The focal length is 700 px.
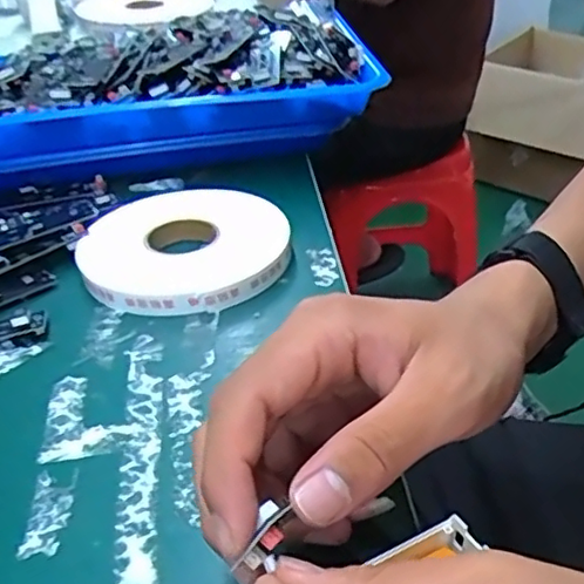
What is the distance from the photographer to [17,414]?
351 mm

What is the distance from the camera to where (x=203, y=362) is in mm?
369

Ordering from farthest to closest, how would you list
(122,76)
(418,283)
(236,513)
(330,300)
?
1. (418,283)
2. (122,76)
3. (330,300)
4. (236,513)

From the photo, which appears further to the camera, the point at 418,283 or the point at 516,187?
the point at 516,187

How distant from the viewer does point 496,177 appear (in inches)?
81.71

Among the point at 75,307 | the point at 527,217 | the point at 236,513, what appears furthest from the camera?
the point at 527,217

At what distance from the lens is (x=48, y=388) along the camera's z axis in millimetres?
363

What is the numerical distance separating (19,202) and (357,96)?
0.256 metres

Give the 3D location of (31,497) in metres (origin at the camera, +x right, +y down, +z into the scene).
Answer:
(-0.110, 0.088, 0.303)

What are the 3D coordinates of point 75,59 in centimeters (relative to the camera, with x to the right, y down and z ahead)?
(-16.2, -17.4, 57.7)

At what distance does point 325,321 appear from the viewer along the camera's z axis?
0.235m

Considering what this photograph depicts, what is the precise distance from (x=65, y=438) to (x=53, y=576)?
0.251 ft

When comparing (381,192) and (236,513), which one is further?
(381,192)

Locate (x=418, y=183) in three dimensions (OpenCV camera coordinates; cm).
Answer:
(23.6, -19.9, 130.2)

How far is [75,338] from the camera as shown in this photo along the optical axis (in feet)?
1.298

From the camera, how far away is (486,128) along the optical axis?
2030 millimetres

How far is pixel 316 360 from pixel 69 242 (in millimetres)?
282

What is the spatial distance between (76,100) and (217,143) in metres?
0.098

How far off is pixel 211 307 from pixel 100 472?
12.3 centimetres

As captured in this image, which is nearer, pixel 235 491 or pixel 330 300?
pixel 235 491

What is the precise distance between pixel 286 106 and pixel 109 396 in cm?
26.1

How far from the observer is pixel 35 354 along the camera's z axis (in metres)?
0.389

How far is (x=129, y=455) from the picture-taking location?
1.046 ft
